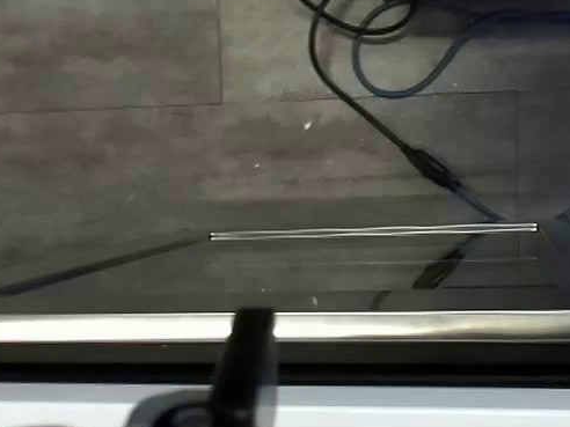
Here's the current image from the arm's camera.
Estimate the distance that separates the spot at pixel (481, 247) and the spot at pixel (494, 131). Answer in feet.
approximately 0.9 feet

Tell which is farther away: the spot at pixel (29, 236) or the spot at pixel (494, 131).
the spot at pixel (29, 236)

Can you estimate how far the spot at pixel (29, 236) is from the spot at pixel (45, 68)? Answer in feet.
approximately 0.9 feet

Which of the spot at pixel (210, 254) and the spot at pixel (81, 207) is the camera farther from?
the spot at pixel (81, 207)

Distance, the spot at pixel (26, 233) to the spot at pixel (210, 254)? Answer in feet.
approximately 1.8 feet

